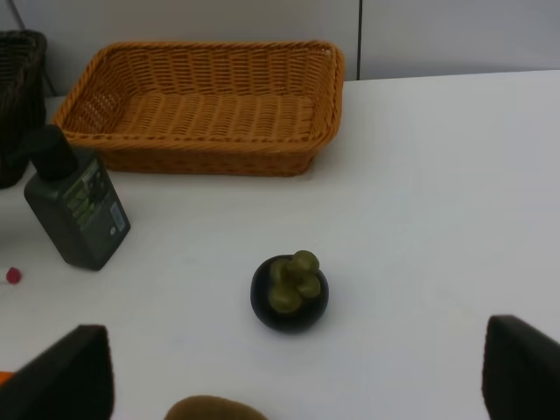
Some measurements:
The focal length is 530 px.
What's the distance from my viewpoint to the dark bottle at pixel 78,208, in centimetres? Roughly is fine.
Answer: approximately 44 centimetres
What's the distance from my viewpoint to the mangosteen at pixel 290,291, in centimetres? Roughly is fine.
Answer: approximately 40 centimetres
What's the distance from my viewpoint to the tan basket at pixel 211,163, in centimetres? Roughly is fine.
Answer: approximately 56 centimetres
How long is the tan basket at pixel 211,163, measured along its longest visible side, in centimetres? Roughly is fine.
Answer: approximately 32 centimetres
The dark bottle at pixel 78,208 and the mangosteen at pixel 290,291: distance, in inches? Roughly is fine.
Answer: approximately 8 inches
